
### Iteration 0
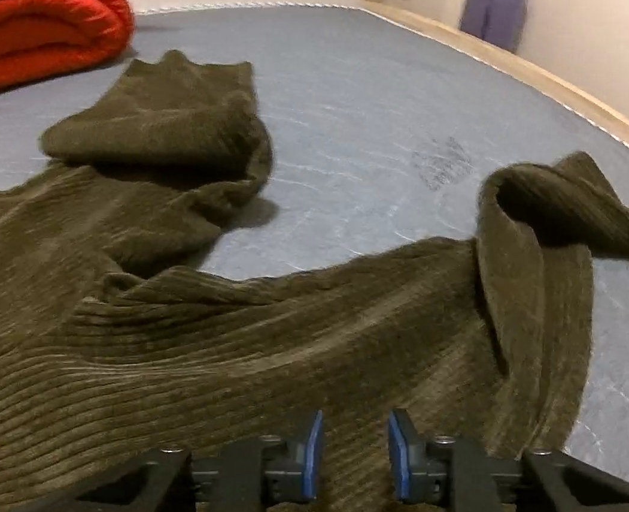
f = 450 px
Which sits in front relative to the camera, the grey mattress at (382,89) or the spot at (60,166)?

The spot at (60,166).

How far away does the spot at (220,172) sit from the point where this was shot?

About 36.9cm.

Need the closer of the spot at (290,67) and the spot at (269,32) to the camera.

The spot at (290,67).

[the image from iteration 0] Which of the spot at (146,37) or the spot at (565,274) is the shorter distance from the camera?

The spot at (565,274).

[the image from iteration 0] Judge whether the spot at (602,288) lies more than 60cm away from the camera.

No.


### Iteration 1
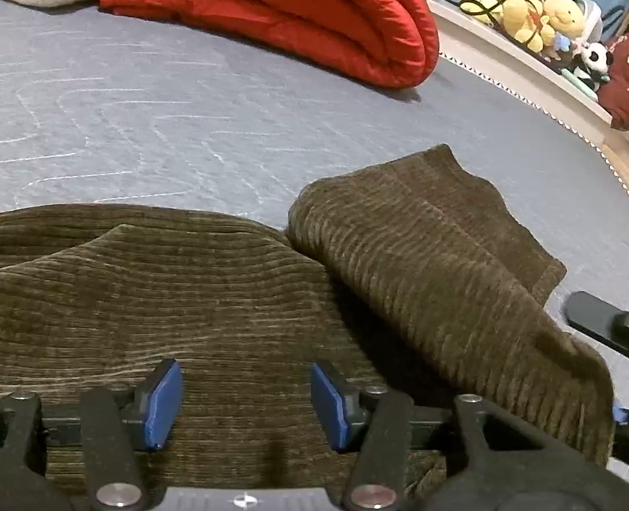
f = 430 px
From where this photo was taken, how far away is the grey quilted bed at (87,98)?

About 38.9cm.


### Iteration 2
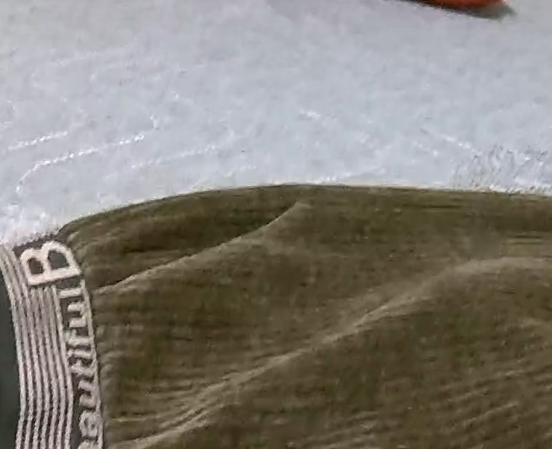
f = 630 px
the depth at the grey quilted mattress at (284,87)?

About 52.4cm.

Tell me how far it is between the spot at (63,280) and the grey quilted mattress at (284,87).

About 30.7cm.


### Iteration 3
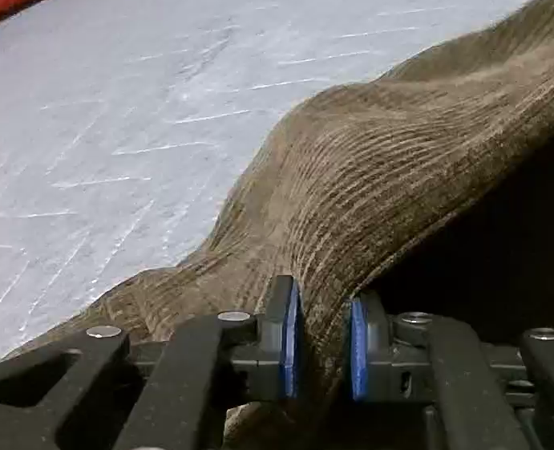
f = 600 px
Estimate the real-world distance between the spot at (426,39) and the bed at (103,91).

About 30.2cm.

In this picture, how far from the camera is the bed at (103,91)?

About 54.4cm.


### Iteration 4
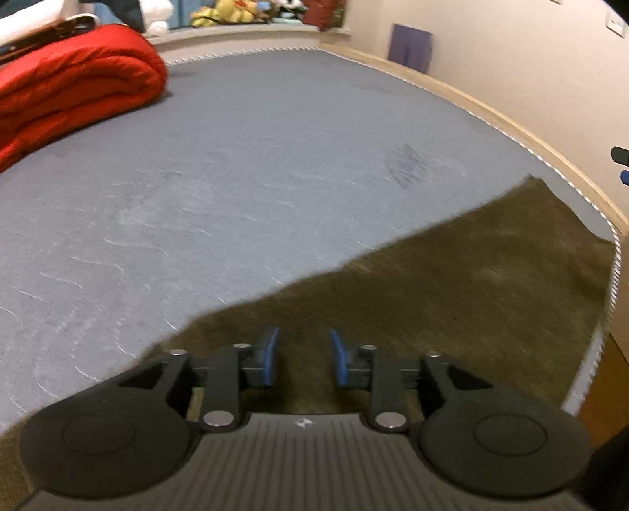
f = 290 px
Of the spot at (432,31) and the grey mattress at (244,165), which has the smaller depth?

The grey mattress at (244,165).

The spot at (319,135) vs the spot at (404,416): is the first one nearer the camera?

No.


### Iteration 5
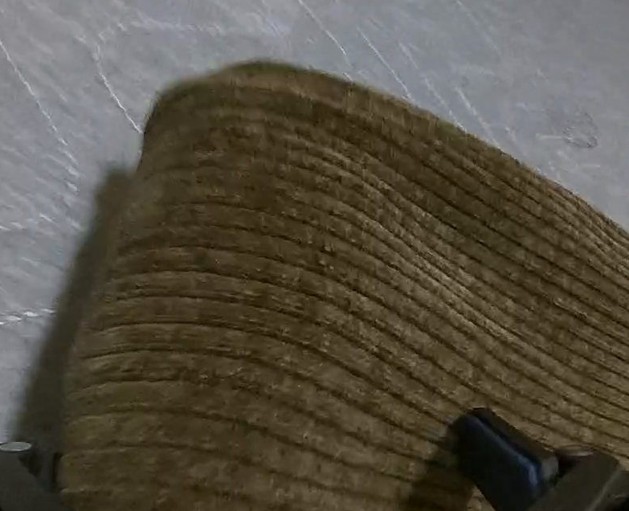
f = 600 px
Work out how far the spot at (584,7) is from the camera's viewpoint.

About 82.4cm.

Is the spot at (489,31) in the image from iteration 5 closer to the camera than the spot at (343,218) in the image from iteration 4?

No.

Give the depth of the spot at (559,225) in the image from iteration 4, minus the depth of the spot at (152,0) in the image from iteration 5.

11.6cm.

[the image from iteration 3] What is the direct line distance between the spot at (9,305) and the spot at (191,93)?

About 23.8cm.

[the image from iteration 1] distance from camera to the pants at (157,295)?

About 23.3cm.

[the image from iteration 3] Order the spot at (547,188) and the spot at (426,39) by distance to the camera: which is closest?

The spot at (547,188).

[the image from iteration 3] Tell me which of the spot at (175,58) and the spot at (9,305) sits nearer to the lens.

The spot at (9,305).

